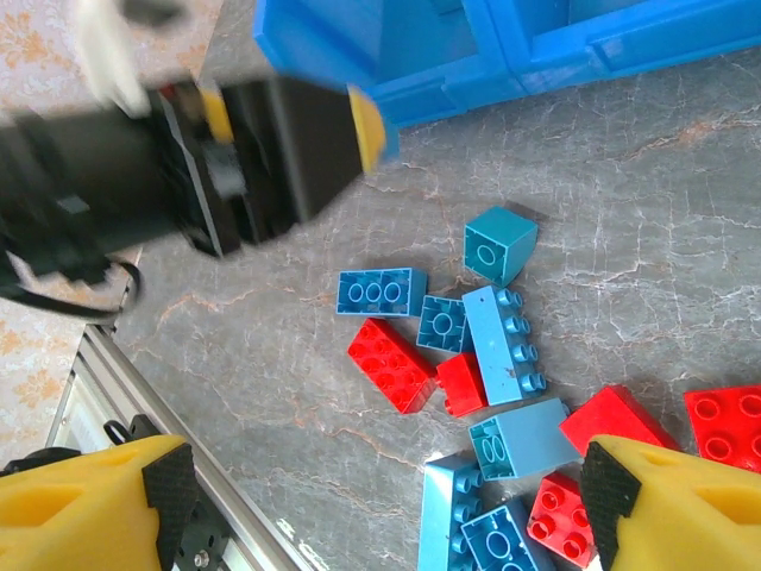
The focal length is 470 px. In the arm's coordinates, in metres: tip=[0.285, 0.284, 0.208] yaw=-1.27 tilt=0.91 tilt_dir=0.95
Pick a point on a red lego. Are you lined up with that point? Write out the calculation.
Red lego: at (384, 356)
Spot straight below the gripper: (598, 416)
Error right in the picture ≈ -0.135 m
Error up in the picture ≈ 0.035 m
Picture right, in the arm's axes = (cos(yaw), sin(yaw)) = (cos(-1.27), sin(-1.27)) = (0.296, -0.955)
Picture up, in the arm's axes = (-sin(yaw), cos(yaw)) = (0.955, 0.296)
Move = error right * picture right + error up * picture up = -0.135 * (0.296, -0.955) + 0.035 * (0.955, 0.296) = (-0.007, 0.139) m
Goal = tip + move = (0.285, 0.284) + (-0.007, 0.139) = (0.278, 0.423) m
Length of the move = sqrt((-0.007)^2 + 0.139^2) = 0.139 m
Lined up (within 0.02 m)? 0.139 >= 0.02, so no
